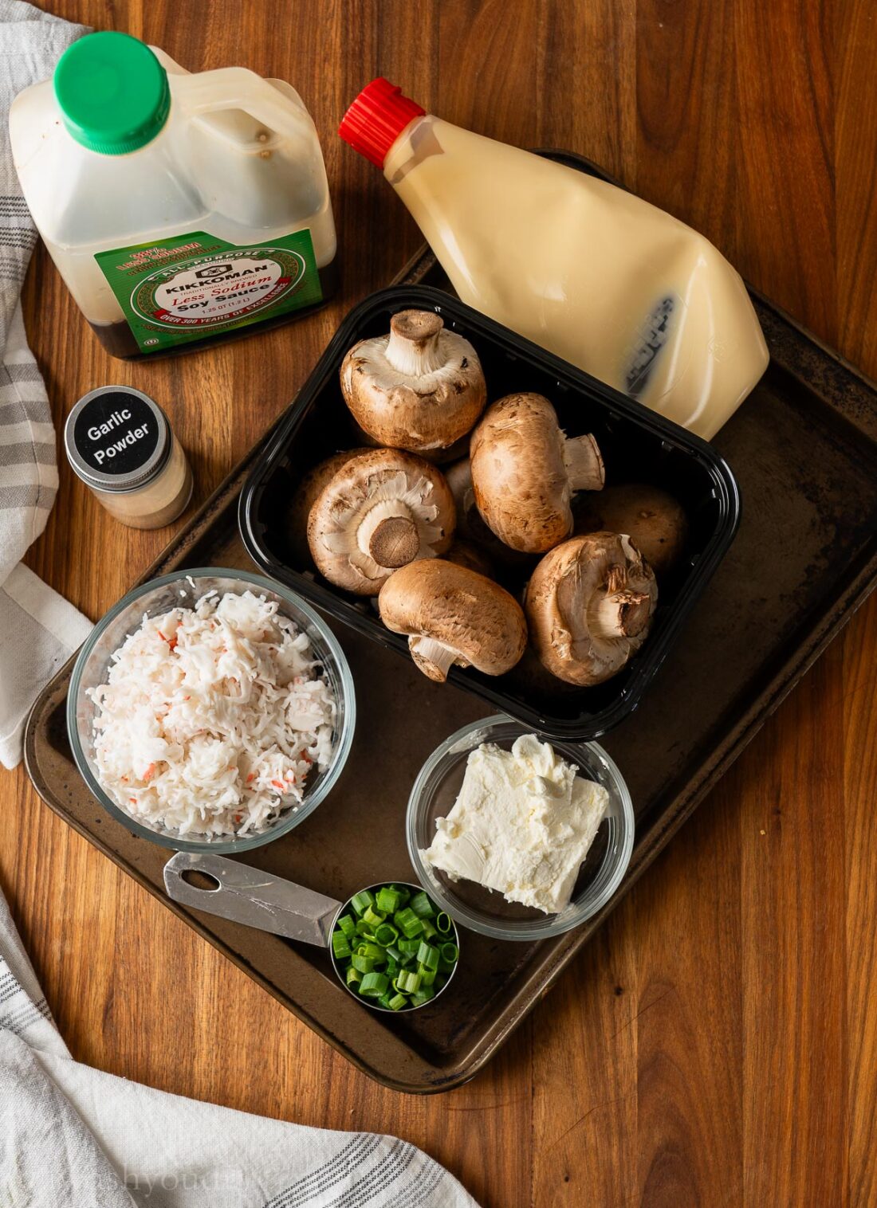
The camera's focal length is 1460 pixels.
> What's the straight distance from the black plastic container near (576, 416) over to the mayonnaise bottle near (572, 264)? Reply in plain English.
The black plastic container near (576, 416) and the mayonnaise bottle near (572, 264) sit about 2.7 in from each other.
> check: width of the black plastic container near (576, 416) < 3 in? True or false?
False.
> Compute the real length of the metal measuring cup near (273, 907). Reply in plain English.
From one end to the other, the metal measuring cup near (273, 907) is roughly 5.2 in.
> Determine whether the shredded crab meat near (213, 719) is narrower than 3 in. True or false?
False.
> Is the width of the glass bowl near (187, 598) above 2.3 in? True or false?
True.
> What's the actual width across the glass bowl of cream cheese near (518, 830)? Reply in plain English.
The glass bowl of cream cheese near (518, 830) is approximately 3.8 in in width.
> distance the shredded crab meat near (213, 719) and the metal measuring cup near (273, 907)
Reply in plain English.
From the shredded crab meat near (213, 719) to the metal measuring cup near (273, 907) it is 3.5 in.
